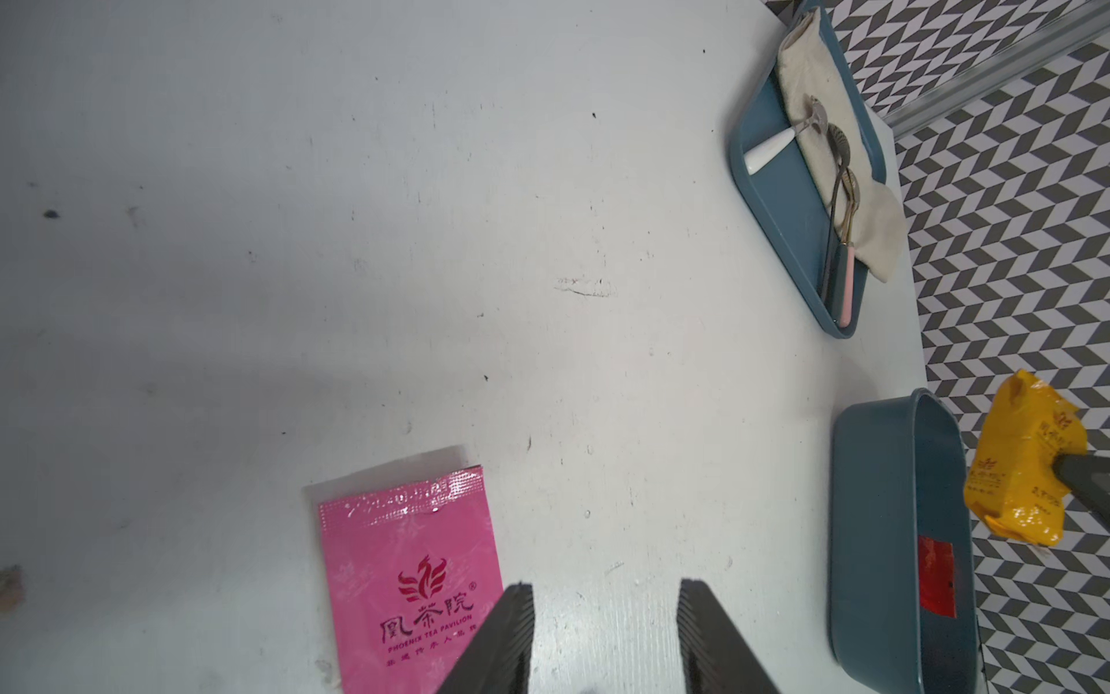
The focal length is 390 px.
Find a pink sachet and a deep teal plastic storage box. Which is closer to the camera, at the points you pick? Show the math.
Pink sachet: pixel (410, 553), depth: about 14.4 cm
Deep teal plastic storage box: pixel (903, 649), depth: about 27.6 cm
Depths: 14.4 < 27.6
Closer: pink sachet
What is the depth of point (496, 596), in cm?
15.9
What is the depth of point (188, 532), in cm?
11.6
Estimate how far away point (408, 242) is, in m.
0.164
